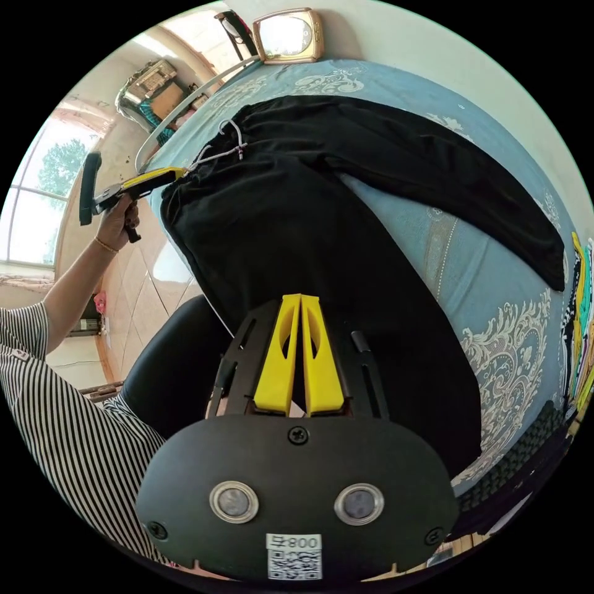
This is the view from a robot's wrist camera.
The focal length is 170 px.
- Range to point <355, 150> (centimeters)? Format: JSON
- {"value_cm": 20.2}
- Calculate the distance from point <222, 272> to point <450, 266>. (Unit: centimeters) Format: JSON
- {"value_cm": 32.8}
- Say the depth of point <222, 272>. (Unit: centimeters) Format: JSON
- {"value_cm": 25.1}
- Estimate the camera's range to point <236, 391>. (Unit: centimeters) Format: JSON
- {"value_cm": 6.1}
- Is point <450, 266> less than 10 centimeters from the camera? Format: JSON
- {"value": false}
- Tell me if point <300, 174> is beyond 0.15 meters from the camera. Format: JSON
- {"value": true}
